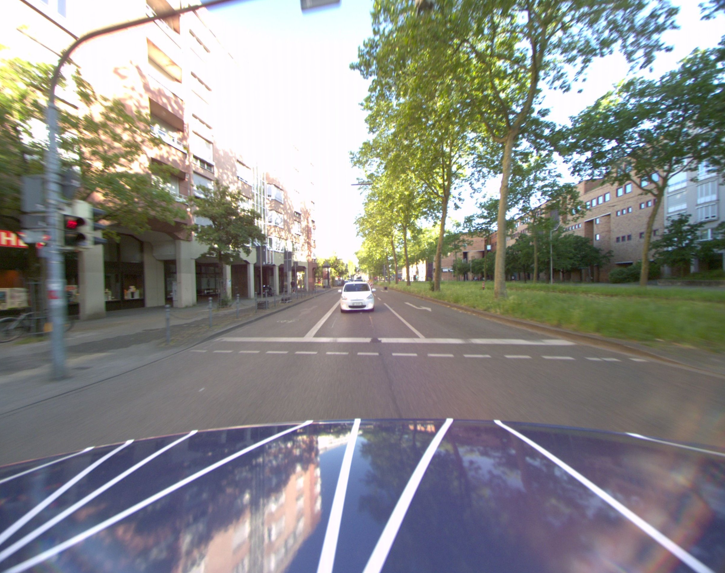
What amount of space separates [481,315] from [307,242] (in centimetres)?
2912

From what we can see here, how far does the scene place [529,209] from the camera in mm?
28588

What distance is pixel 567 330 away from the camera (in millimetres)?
6831

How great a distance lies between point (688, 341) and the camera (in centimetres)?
529

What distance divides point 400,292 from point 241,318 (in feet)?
67.1

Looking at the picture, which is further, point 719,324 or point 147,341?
point 147,341

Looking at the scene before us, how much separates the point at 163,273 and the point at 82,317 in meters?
6.97

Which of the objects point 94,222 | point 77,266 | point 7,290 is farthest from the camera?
point 77,266

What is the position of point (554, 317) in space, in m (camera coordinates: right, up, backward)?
(5.52, -0.89, -7.96)

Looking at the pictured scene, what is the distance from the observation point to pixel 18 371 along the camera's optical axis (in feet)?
18.4

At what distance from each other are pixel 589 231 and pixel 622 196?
35.4ft

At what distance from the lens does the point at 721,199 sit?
30922mm

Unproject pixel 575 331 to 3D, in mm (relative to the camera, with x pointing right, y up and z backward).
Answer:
(5178, -1095, -6729)

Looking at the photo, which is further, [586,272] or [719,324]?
[586,272]

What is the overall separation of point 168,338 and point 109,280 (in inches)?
441

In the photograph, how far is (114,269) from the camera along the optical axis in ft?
50.0

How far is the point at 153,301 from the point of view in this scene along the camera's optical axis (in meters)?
17.4

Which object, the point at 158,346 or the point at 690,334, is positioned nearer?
the point at 690,334

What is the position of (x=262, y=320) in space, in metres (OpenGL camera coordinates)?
(-4.53, -1.54, -12.31)

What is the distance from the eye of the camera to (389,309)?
48.2ft

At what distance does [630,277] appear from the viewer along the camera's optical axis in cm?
3875

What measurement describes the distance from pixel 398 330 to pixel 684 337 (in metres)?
6.14

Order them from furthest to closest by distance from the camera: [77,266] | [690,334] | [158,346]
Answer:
[77,266], [158,346], [690,334]
